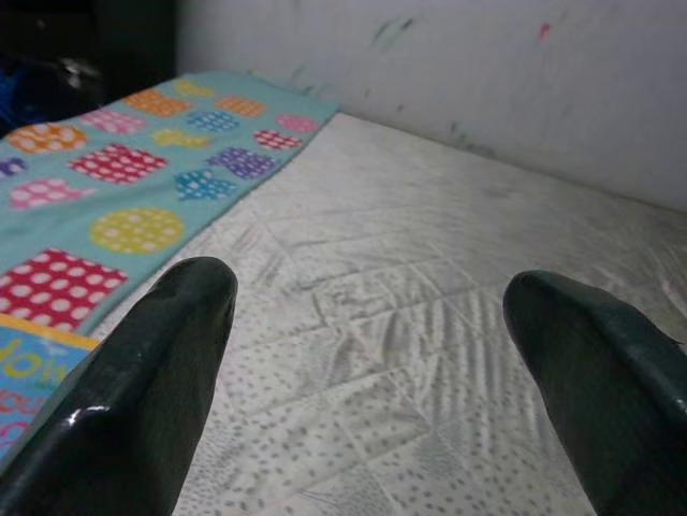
- distance from camera to the surface at x=414, y=17: 52 in
- distance from camera to the surface at x=607, y=214: 50 in
- distance from camera to the surface at x=512, y=327: 4 in
- distance from camera to the surface at x=590, y=471: 3 in
- distance from camera to the surface at x=107, y=111: 41 in
- distance from camera to the surface at x=316, y=221: 34 in
